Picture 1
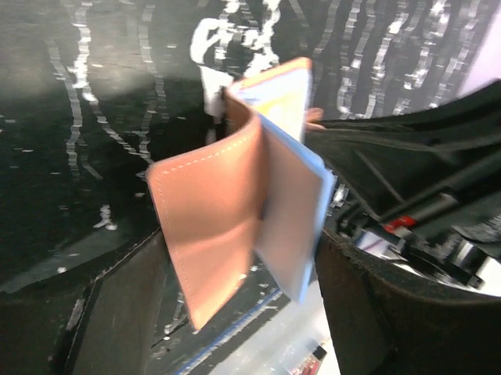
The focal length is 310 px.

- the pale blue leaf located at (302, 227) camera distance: 0.134 m
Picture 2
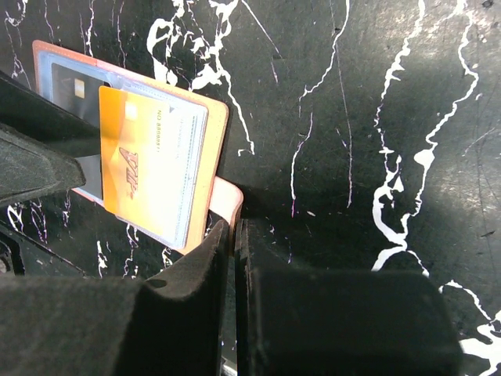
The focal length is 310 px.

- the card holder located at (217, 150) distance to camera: 0.168 m
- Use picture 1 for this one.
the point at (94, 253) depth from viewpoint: 0.152 m
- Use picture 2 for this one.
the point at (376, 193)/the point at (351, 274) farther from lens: The point at (376, 193)
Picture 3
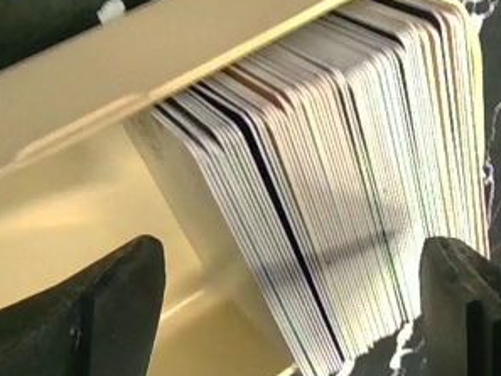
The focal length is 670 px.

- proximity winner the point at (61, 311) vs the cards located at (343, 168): The point at (61, 311)
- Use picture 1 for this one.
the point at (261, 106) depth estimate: 0.170 m
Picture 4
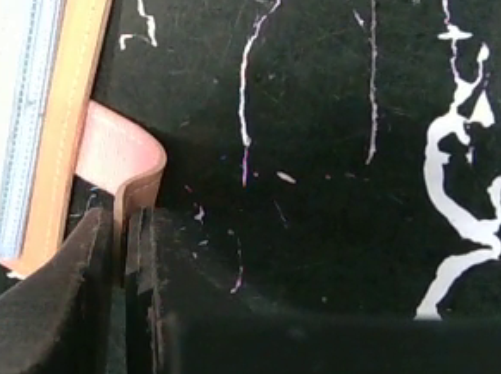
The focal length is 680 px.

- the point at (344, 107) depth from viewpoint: 0.145 m
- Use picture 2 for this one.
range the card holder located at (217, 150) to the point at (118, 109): 0.070 m
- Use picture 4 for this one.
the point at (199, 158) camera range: 0.163 m
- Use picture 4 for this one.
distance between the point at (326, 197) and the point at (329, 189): 0.002 m
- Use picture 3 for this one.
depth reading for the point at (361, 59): 0.126 m
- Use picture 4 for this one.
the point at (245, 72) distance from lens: 0.150 m
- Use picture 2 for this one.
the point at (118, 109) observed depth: 0.186 m
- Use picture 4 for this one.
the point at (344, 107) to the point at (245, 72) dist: 0.023 m
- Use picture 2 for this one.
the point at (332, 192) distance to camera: 0.149 m
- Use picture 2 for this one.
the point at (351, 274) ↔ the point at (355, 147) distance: 0.111 m
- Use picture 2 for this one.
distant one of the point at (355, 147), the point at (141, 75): The point at (141, 75)
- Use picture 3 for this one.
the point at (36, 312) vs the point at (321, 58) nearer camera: The point at (36, 312)
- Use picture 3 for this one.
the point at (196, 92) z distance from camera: 0.126 m
